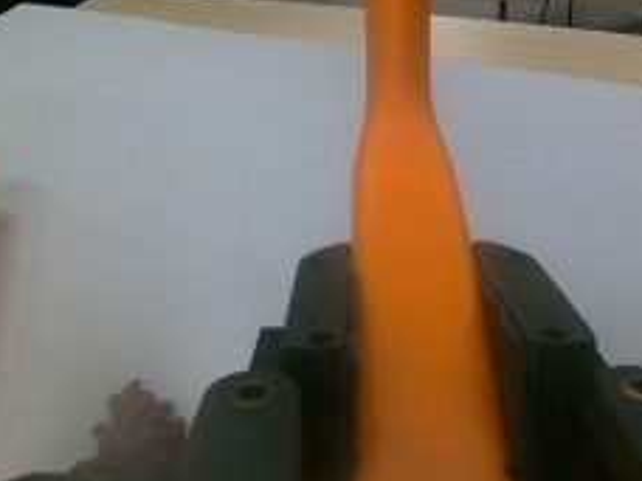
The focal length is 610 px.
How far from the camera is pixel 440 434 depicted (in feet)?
0.25

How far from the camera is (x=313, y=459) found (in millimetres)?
77

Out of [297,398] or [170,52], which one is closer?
[297,398]

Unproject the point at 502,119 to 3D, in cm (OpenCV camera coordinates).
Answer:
(9.3, -6.2, 31.0)

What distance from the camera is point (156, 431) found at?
20.5cm

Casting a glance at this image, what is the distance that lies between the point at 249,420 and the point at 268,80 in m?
0.34

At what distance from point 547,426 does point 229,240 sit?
8.37 inches

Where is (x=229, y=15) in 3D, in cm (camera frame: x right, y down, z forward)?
(-7.6, -19.0, 52.5)

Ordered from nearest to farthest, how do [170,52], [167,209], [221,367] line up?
1. [221,367]
2. [167,209]
3. [170,52]

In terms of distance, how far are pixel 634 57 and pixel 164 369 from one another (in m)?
0.33

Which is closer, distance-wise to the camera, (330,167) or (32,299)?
(32,299)

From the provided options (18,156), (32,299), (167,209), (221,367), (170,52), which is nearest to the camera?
(221,367)

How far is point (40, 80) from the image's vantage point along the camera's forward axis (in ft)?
1.45

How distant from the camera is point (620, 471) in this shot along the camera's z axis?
0.06 metres

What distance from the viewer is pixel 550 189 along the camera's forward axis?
26.4 centimetres

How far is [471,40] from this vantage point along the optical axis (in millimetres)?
423

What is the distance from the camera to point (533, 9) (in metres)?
1.39

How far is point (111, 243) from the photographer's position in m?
0.29

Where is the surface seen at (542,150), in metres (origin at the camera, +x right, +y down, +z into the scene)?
(0.105, -0.043, 0.285)

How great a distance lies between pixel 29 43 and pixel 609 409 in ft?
1.75

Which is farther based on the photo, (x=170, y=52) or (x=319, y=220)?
(x=170, y=52)

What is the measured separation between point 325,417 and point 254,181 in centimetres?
23.6
